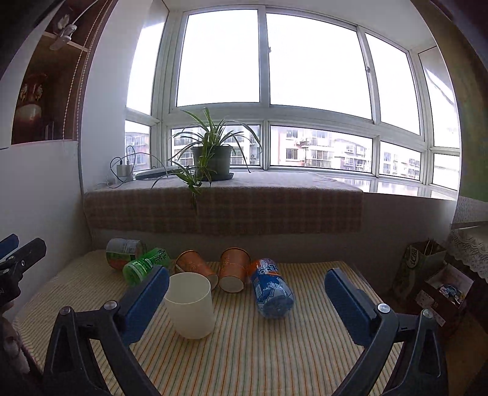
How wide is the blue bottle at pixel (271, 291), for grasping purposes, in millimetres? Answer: 60 mm
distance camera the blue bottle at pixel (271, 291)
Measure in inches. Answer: 11.8 in
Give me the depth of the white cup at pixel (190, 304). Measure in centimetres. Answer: 22.2 cm
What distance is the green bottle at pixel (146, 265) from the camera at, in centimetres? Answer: 36.6 cm
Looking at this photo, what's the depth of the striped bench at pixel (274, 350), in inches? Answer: 9.2 in
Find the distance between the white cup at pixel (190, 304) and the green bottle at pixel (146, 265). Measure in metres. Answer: 0.206 m
